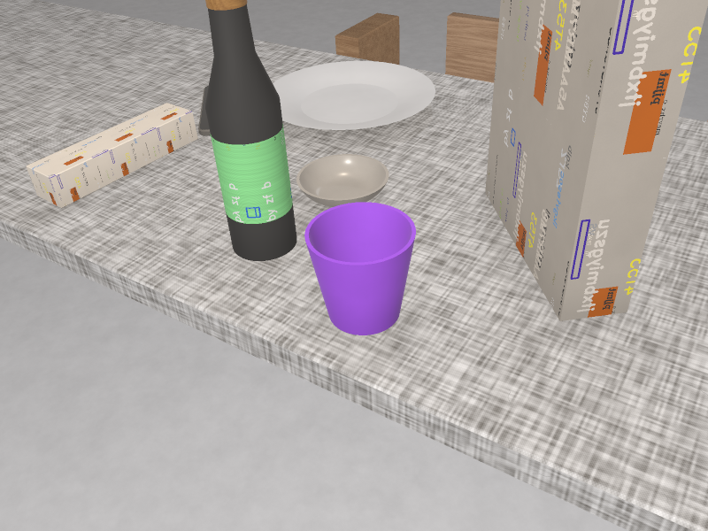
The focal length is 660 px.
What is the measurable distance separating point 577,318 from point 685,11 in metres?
0.23

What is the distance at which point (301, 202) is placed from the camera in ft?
2.20

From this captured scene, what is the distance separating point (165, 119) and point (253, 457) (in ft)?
2.85

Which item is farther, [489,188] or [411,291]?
[489,188]

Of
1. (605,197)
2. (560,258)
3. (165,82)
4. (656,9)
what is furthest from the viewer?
(165,82)

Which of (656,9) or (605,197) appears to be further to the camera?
(605,197)

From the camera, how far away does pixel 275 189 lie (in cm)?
55.8

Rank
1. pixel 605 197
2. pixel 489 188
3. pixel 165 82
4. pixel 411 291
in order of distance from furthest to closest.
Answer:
pixel 165 82 → pixel 489 188 → pixel 411 291 → pixel 605 197

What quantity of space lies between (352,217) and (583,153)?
17.8 centimetres

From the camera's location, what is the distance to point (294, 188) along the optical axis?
692 mm

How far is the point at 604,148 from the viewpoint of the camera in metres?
0.42

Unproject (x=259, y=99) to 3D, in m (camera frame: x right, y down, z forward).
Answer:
(-0.073, -0.128, 0.512)

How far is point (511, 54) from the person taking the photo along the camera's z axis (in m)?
0.54

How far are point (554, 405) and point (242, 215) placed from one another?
29.3 centimetres

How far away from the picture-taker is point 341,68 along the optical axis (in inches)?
36.19

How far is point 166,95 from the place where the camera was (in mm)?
912

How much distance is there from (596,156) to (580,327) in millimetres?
143

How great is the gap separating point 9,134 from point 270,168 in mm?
475

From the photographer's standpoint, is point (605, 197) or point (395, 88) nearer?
point (605, 197)

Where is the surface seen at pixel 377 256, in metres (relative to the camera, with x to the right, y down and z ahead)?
(0.019, -0.007, 0.535)

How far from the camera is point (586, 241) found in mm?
467

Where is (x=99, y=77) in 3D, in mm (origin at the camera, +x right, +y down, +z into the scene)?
(-375, -277, 979)

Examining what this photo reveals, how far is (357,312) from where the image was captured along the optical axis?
491mm
